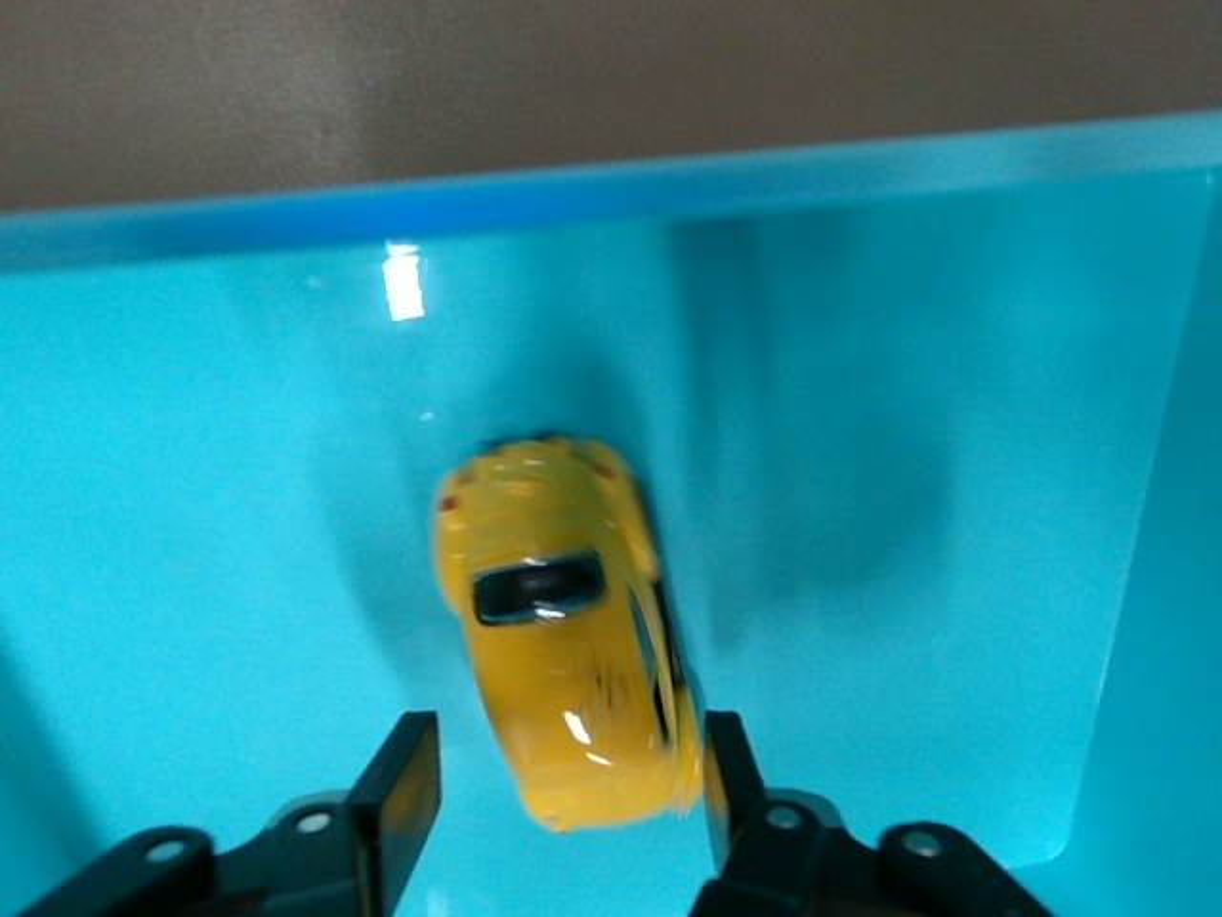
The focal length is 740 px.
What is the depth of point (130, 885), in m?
0.098
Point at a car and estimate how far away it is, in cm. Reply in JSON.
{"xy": [564, 652], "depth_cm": 15.2}
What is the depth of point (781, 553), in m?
0.189
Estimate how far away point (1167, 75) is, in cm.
15.1
